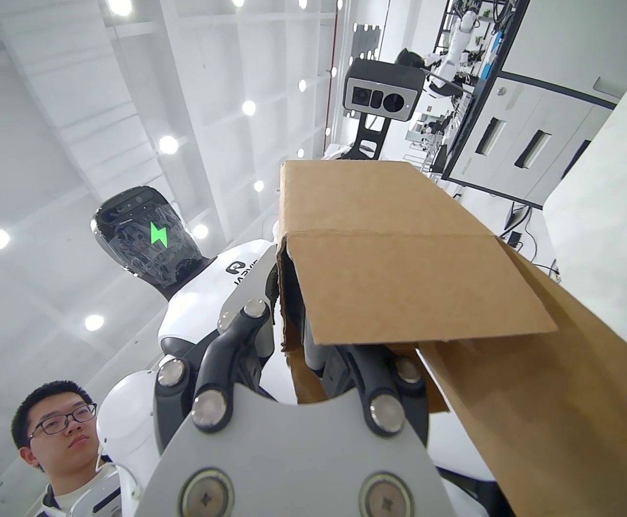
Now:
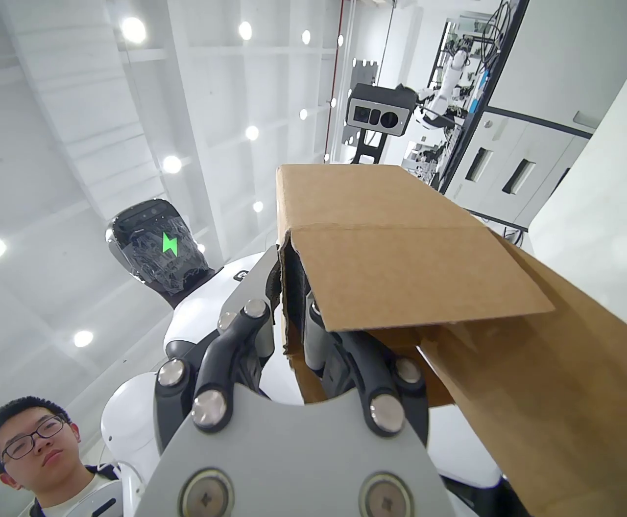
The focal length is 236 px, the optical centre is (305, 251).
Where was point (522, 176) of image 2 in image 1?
[537, 149]
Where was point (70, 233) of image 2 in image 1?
[71, 220]
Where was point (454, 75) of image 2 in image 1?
[462, 38]
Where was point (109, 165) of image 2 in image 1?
[104, 148]
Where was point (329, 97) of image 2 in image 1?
[329, 66]
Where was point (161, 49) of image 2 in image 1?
[150, 22]
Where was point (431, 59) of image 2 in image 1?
[437, 22]
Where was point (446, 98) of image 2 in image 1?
[454, 63]
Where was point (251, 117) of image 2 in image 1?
[247, 91]
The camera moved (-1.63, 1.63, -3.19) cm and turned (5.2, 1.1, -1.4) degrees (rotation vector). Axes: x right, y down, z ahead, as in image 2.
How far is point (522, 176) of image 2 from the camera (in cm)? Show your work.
Same point in image 1: (537, 149)
Lens distortion: too large to triangulate
Depth by eye ≈ 75.0 cm
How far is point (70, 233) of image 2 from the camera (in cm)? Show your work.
Same point in image 1: (71, 220)
Lens distortion: too large to triangulate
Depth by eye ≈ 263.3 cm
